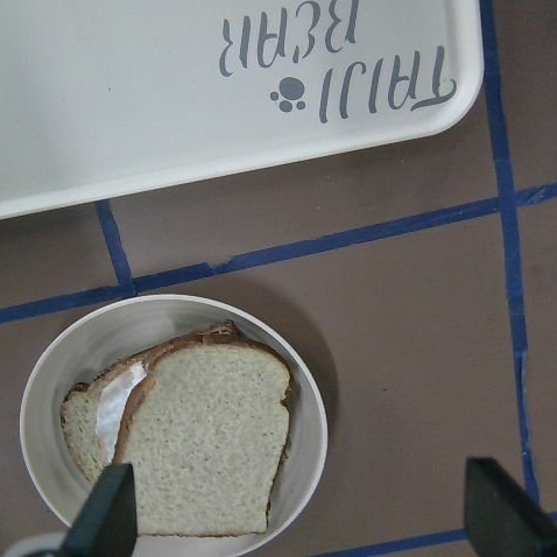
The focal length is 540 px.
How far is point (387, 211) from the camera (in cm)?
33.7
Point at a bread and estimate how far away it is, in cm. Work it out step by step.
Pixel: (205, 422)
Edge pixels: (64, 429), (288, 429)
Size in the image = 288 - 64 = 224 px
Real size ~ 15.0 cm
Distance = focal length * real size / size in the image = 540 * 15.0 / 224 = 36.2 cm
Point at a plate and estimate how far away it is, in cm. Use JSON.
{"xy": [118, 330], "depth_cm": 35.0}
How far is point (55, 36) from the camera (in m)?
0.310
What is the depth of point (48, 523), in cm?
40.3
